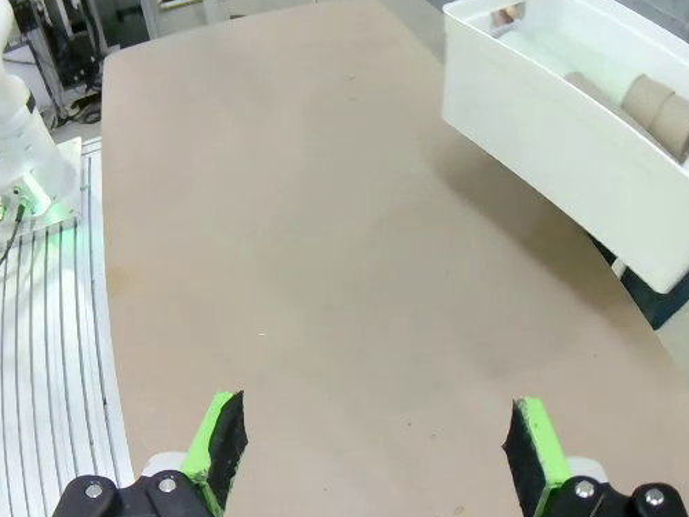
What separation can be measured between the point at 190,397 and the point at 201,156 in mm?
367

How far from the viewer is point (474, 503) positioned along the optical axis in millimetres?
415

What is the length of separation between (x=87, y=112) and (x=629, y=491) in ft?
8.36

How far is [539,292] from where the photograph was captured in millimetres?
551

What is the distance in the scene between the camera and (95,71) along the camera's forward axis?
7.256ft

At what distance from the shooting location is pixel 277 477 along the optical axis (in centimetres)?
43.4

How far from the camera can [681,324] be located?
1.48 m

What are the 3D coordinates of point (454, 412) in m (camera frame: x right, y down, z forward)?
(0.110, 0.155, 0.471)

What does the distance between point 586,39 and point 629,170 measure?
24.2cm

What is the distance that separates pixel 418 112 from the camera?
2.461 ft

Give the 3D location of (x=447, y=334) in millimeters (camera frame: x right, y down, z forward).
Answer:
(111, 82, 524)

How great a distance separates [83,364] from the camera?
650 mm

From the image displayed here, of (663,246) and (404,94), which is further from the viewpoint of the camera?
(404,94)

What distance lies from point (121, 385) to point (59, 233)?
1.499ft

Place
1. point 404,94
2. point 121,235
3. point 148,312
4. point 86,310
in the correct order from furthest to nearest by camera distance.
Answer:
point 404,94, point 86,310, point 121,235, point 148,312

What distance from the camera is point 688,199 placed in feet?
1.14

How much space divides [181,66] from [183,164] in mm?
287

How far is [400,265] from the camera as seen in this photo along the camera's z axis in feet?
1.89

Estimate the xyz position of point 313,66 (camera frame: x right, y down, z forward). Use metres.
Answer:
(-0.055, -0.340, 0.832)

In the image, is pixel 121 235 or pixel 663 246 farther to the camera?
pixel 121 235

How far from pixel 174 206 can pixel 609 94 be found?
0.58 metres

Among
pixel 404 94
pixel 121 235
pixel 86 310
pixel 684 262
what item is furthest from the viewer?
pixel 404 94
